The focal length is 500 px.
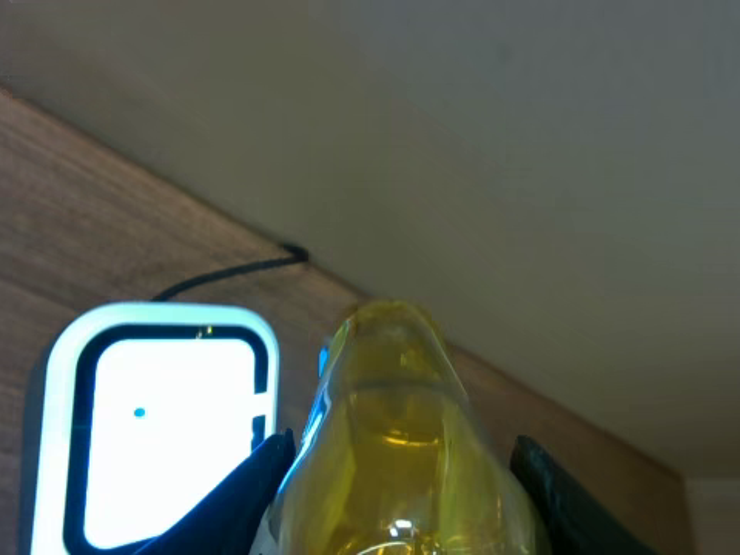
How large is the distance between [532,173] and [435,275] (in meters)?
0.119

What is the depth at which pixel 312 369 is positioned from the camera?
342mm

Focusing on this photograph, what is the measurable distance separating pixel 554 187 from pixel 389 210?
0.100 m

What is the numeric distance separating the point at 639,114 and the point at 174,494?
26.1 cm

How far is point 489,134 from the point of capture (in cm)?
25.3

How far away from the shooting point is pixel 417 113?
0.822 ft

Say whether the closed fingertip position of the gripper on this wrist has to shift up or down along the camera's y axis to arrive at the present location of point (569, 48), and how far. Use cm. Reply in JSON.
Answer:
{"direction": "up", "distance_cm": 13.3}

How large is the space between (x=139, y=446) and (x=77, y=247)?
133 mm

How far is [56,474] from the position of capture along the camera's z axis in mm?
174

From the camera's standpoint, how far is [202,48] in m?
0.242

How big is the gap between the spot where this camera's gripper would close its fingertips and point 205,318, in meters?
0.138

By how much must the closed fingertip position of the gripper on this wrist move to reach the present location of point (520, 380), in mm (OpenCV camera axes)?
(146, 68, 400)

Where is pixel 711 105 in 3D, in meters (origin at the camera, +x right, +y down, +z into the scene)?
(0.155, -0.078, 0.215)

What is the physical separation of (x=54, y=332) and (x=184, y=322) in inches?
3.72

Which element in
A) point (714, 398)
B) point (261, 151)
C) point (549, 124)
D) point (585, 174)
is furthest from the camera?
point (714, 398)

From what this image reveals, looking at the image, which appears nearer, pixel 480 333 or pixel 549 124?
pixel 549 124

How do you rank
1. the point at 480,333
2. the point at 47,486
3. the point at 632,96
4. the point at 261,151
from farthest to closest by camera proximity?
1. the point at 480,333
2. the point at 261,151
3. the point at 632,96
4. the point at 47,486

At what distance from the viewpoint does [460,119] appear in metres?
0.249

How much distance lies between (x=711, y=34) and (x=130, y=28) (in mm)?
255

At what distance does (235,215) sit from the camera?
34.3 centimetres

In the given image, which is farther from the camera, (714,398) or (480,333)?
(714,398)

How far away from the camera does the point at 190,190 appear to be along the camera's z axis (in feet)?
1.077

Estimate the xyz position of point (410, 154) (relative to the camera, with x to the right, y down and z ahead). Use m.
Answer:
(0.023, -0.068, 0.275)

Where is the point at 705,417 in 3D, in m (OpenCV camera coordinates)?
(0.351, 0.146, 0.498)

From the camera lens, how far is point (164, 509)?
0.639 ft

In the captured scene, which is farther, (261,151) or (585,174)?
(261,151)

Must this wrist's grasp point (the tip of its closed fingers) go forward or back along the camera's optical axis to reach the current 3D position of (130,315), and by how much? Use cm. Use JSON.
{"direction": "forward", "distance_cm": 9.6}
